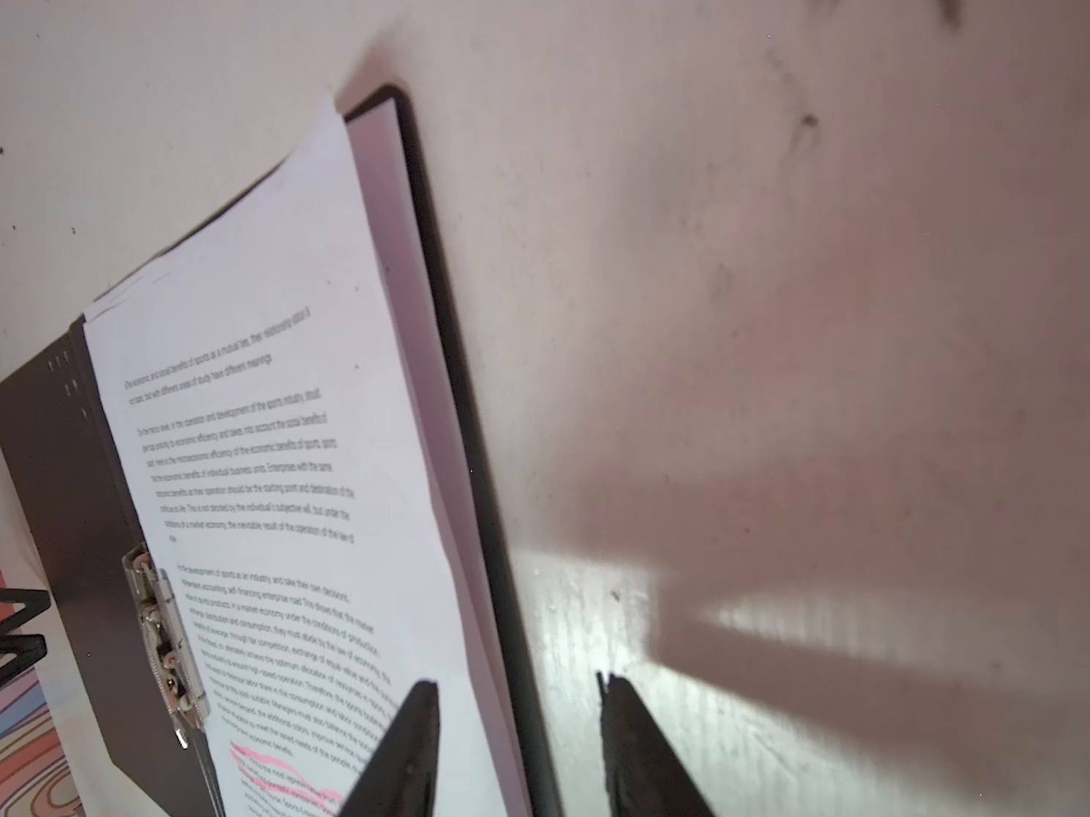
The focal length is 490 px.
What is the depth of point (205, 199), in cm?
15.4
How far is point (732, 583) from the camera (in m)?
0.09
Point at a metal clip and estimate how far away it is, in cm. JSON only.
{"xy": [160, 624], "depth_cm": 24.9}
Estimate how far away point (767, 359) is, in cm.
7.8
